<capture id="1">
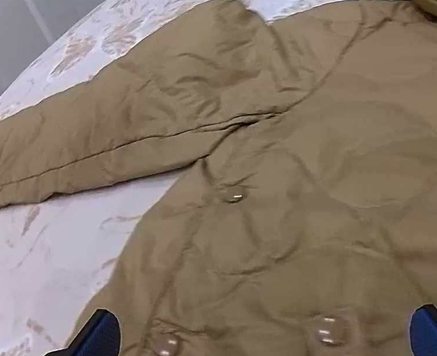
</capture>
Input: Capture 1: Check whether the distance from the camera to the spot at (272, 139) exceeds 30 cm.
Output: no
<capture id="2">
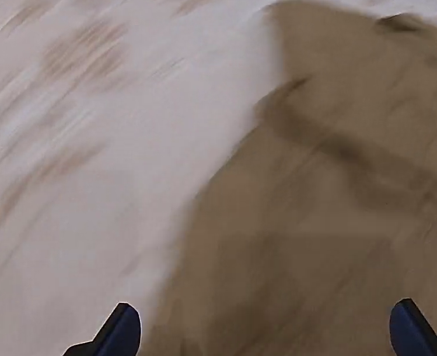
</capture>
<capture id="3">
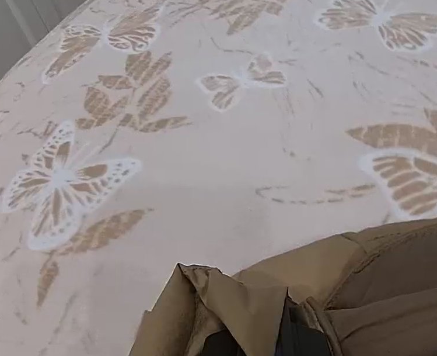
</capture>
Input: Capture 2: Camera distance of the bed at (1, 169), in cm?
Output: ~23 cm
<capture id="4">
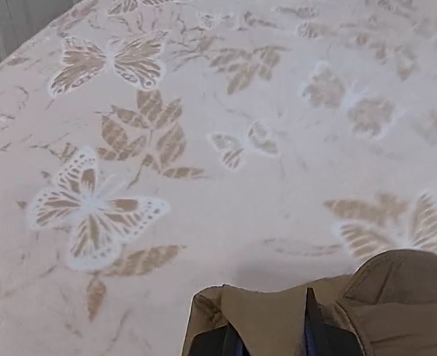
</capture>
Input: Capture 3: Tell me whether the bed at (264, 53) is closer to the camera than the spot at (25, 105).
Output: yes
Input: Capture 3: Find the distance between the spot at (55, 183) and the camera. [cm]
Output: ~24 cm
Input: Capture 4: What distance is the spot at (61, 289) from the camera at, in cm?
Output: ~24 cm
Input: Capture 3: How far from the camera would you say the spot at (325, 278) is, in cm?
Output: ~14 cm
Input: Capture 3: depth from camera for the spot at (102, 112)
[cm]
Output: ~28 cm
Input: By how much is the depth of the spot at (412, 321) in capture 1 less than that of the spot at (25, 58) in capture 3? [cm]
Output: 33 cm
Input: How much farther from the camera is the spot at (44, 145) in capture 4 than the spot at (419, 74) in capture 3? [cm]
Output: 9 cm
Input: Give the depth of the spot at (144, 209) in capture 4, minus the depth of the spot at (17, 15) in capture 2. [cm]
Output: -6 cm
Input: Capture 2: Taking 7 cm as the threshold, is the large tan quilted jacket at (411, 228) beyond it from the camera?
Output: yes
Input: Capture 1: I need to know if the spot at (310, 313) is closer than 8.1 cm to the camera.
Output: no
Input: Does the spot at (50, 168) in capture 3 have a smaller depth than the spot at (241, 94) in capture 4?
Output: yes
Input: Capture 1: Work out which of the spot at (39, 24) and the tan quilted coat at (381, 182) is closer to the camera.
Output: the tan quilted coat at (381, 182)
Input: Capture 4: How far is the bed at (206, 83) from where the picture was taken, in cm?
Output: ~40 cm
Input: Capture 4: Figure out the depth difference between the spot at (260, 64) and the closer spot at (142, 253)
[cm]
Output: ~17 cm
